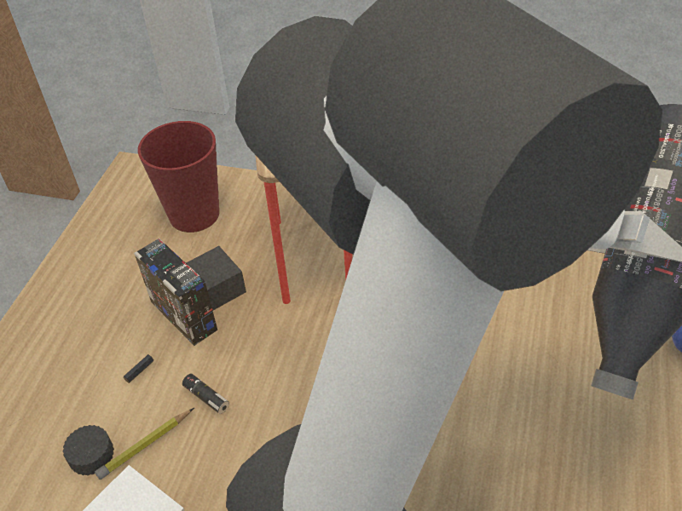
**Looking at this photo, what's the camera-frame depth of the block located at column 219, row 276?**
It's about 80.5 centimeters away.

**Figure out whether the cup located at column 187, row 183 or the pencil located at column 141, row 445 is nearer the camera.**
The pencil is in front.

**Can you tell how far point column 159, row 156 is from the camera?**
Maybe 88.2 centimeters.

